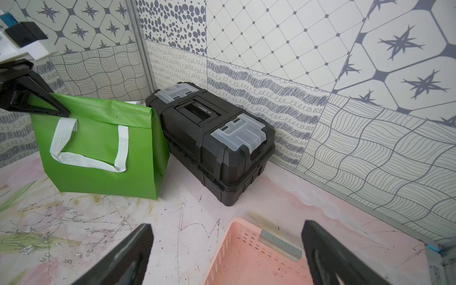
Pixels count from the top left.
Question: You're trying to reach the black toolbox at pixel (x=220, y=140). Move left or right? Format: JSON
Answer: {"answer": "left"}

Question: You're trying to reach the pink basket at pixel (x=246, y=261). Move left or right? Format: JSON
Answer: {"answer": "right"}

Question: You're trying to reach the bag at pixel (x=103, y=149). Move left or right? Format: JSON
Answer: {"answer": "left"}

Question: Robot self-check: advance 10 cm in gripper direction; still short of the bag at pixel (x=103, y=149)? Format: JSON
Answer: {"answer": true}

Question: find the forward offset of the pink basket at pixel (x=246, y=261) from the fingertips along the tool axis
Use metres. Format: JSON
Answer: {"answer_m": 0.14}

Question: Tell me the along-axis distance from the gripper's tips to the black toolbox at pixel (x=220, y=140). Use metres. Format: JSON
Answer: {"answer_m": 0.27}

